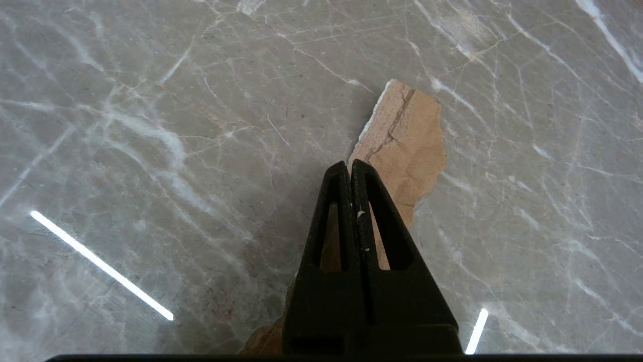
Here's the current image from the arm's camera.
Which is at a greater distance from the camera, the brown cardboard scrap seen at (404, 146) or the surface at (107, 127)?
brown cardboard scrap seen at (404, 146)

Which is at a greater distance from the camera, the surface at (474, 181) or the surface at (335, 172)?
surface at (474, 181)

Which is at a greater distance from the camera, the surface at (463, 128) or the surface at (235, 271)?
surface at (463, 128)

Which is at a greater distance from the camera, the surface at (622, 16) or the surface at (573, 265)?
surface at (622, 16)

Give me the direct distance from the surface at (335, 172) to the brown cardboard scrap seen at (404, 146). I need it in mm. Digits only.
37

